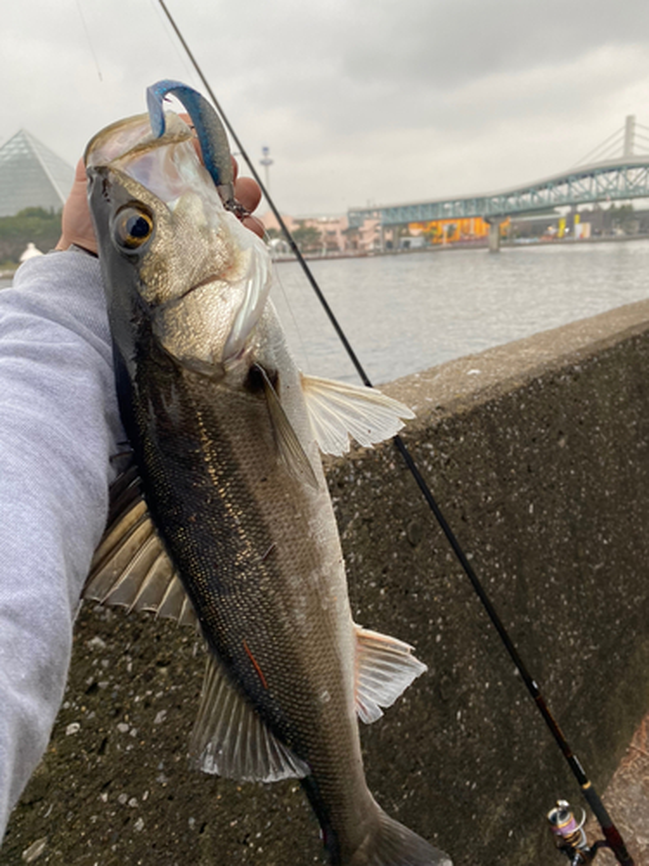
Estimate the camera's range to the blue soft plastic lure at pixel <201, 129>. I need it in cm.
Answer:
37.5
